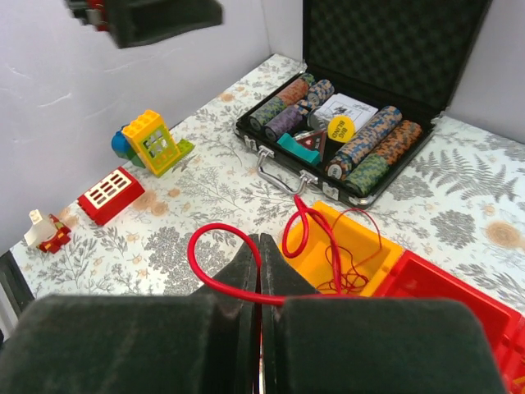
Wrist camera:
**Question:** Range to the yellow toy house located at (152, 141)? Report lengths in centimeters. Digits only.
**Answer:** 56.0

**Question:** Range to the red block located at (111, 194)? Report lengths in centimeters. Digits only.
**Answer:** 55.8

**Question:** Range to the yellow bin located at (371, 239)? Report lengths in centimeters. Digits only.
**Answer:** 37.7

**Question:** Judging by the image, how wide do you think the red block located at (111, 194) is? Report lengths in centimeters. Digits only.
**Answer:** 6.6

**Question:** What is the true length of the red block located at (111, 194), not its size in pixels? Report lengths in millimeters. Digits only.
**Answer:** 98

